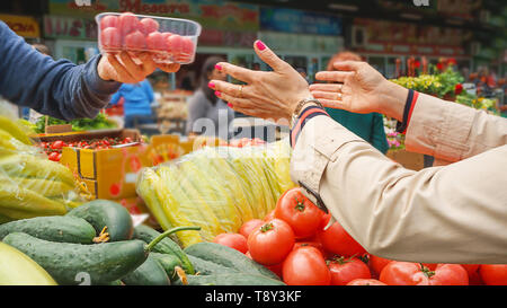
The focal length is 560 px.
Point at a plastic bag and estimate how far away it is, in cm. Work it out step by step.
Pixel: (216, 188)
Endpoints: (147, 204), (287, 170)
Size in the image = √((287 - 147)² + (204 - 170)²) = 144 px
Actual size ≈ 27.9 cm
Depth = focal length · actual size / size in the image = 560 · 27.9 / 144 = 108.5 cm
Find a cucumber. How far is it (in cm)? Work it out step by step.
Pixel: (230, 280)
Endpoints: (176, 281), (285, 284)
Size in the image = √((285 - 176)² + (284 - 281)²) = 109 px
Actual size ≈ 16.1 cm
Depth = focal length · actual size / size in the image = 560 · 16.1 / 109 = 82.7 cm
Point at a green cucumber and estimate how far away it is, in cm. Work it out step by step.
Pixel: (87, 256)
Endpoints: (6, 243), (199, 229)
Size in the image = √((199 - 6)² + (243 - 229)²) = 194 px
Actual size ≈ 25.4 cm
Depth = focal length · actual size / size in the image = 560 · 25.4 / 194 = 73.3 cm
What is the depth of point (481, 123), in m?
0.914
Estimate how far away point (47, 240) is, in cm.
76.2
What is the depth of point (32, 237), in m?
0.757
